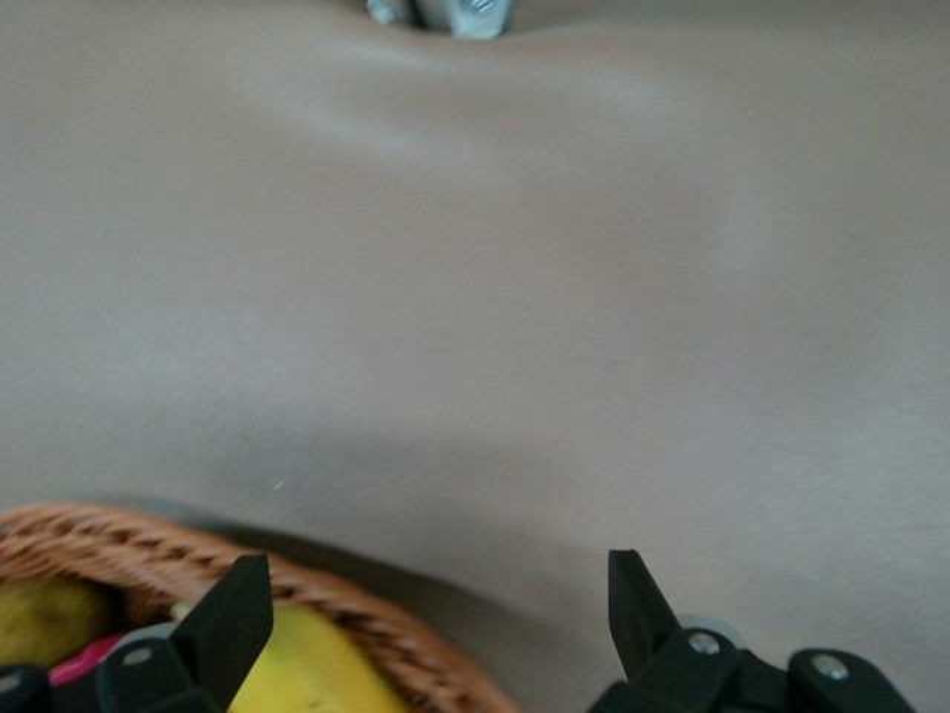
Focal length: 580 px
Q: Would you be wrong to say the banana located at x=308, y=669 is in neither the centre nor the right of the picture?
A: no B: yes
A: A
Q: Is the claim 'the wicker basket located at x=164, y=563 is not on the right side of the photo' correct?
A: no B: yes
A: B
